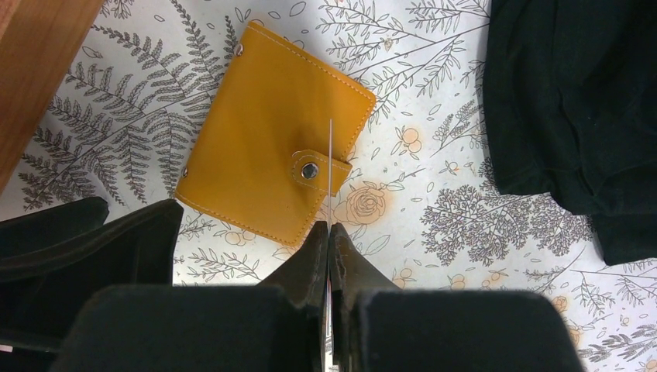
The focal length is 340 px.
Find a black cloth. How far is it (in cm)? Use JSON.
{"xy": [573, 101], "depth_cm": 19.5}
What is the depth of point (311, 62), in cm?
17.4
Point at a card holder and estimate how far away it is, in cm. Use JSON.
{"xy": [271, 132], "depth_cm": 18.4}
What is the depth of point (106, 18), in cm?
16.9
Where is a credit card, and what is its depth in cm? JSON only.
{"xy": [331, 155], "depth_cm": 19.1}
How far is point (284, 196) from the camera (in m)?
0.197
